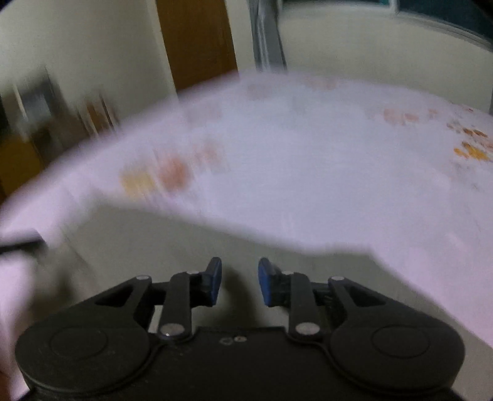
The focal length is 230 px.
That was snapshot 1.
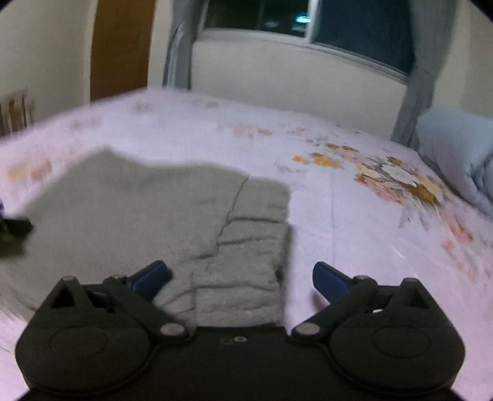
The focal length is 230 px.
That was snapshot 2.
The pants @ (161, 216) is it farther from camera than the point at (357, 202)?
No.

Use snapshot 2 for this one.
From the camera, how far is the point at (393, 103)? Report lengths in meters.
1.175 m.

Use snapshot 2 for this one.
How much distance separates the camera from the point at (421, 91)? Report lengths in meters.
0.972 m.

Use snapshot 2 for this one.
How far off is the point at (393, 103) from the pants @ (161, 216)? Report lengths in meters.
1.638 m.

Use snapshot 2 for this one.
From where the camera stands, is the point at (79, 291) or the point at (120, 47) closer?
The point at (79, 291).

